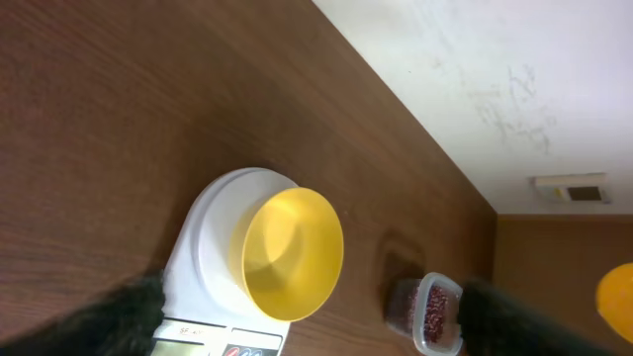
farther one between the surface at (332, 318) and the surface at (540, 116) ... the surface at (540, 116)
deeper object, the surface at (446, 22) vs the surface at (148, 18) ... the surface at (446, 22)
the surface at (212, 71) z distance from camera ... 34 cm
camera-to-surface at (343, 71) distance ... 49 cm
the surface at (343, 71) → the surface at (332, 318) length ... 36 cm
